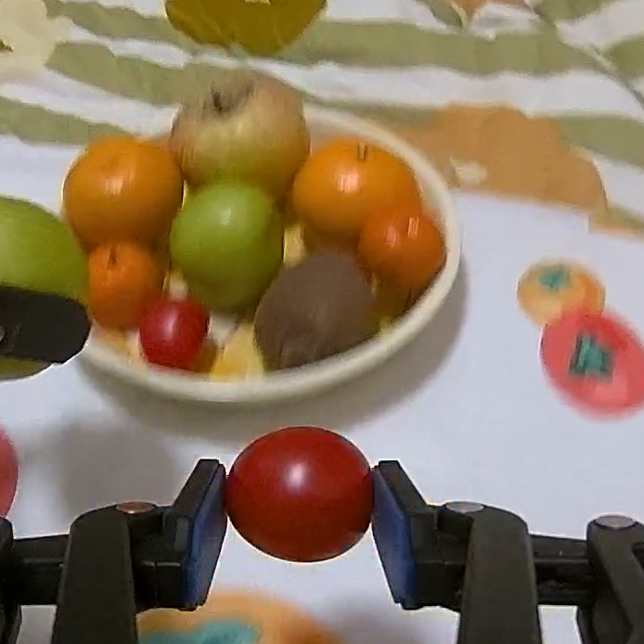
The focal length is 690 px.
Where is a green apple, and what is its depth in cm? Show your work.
Location: (227, 225)
Endpoints: (226, 181), (226, 310)
Size in pixels = 310 - 181 = 129 px
Physical size ≈ 5.7 cm
Depth = focal length · physical size / size in pixels = 690 · 5.7 / 129 = 30.5 cm
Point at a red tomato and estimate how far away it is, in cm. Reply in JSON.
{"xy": [300, 489], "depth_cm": 12.7}
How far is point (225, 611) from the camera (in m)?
0.230
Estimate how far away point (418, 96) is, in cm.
75.2
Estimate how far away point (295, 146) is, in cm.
33.2
